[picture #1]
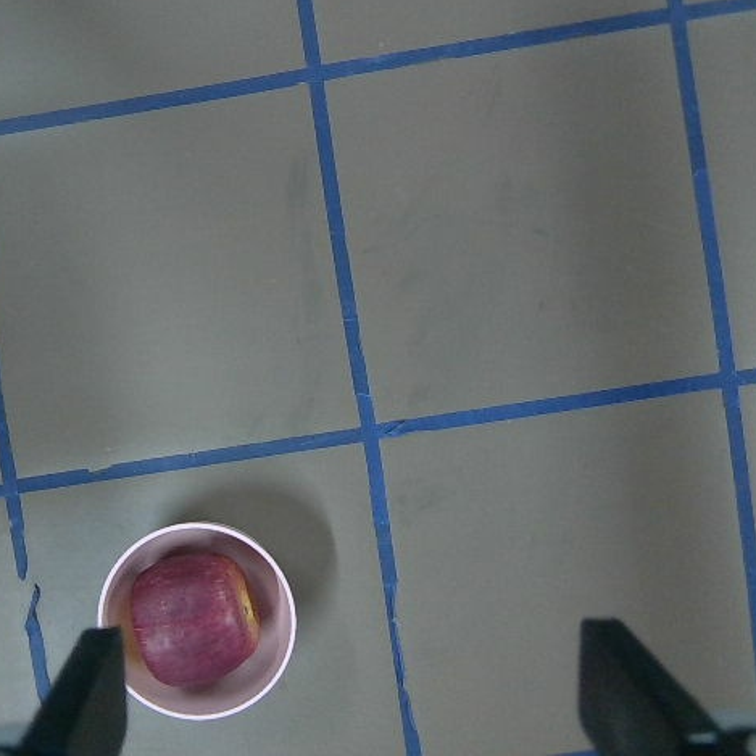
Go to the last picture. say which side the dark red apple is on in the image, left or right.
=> left
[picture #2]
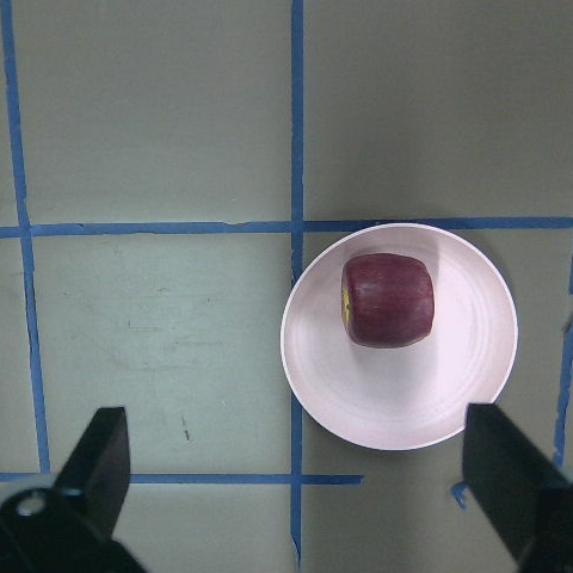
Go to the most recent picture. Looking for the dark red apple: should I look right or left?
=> right
